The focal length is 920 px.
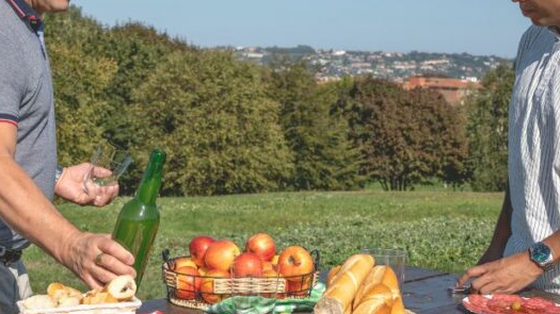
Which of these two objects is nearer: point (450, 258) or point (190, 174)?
point (450, 258)

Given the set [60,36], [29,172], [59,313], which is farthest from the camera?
[60,36]

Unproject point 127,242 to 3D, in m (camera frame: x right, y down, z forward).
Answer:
(-0.53, 0.30, 3.19)

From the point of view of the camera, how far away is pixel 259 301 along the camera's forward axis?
331cm

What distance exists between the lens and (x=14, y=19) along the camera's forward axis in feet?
11.0

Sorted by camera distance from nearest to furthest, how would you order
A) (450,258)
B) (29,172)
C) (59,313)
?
(59,313) < (29,172) < (450,258)

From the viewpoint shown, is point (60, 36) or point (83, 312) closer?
point (83, 312)

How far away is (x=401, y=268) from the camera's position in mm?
3936

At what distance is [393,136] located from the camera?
5205cm

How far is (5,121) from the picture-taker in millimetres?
3081

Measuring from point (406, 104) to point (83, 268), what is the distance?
5052 cm

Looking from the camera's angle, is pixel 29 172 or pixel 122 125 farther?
pixel 122 125

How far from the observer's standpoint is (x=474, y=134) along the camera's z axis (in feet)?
172

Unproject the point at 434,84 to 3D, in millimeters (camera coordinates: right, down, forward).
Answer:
(13012, -6147, 78805)

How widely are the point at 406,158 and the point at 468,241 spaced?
38.2 metres

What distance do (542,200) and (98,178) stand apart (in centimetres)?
184

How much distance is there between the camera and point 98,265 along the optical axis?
295cm

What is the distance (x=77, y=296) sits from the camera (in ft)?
10.0

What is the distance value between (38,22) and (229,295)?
4.28 ft

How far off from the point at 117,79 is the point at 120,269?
4524 cm

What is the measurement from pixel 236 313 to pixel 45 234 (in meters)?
0.77

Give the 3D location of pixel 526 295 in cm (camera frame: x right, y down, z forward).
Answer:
(105, 59, 405)

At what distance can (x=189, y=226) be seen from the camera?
17.3 m
